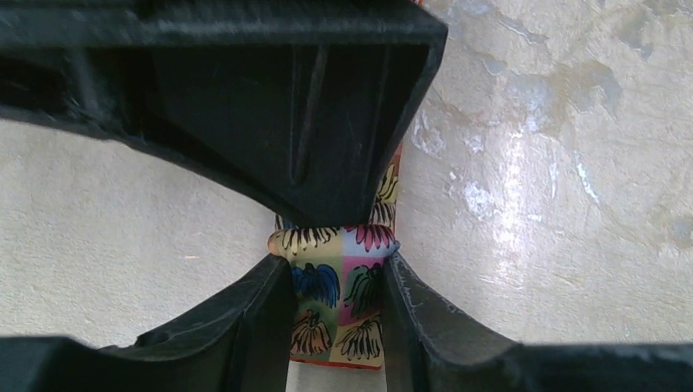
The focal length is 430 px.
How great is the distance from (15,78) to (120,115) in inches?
0.63

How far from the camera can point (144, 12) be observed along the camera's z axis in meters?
0.062

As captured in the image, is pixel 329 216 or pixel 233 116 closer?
pixel 233 116

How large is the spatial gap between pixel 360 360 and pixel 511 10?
14.9cm

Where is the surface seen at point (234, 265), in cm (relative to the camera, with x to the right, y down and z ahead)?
(-4.3, 2.7, 16.7)

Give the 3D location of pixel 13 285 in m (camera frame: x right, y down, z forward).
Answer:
(-0.128, 0.034, 0.169)

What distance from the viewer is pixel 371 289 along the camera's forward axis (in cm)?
13.3

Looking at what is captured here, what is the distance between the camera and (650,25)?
17.1cm

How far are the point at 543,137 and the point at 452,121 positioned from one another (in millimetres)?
37

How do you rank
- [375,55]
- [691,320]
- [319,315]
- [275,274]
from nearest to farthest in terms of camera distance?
[375,55] < [275,274] < [319,315] < [691,320]

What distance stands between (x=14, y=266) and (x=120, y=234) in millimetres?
42

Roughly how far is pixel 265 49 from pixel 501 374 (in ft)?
0.229

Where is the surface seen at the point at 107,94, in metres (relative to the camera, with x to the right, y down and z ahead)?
(-0.042, -0.018, 0.075)

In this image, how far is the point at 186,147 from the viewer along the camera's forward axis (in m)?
0.093

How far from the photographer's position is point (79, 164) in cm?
17.3

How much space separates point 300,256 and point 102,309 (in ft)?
0.300

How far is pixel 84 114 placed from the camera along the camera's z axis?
75mm

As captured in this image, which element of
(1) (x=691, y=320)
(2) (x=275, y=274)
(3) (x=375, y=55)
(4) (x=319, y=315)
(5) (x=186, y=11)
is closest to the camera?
(5) (x=186, y=11)

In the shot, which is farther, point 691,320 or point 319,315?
point 691,320

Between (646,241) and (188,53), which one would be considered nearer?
(188,53)

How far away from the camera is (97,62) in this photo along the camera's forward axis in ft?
0.233

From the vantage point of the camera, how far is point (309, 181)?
0.361ft

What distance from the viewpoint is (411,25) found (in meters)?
0.073
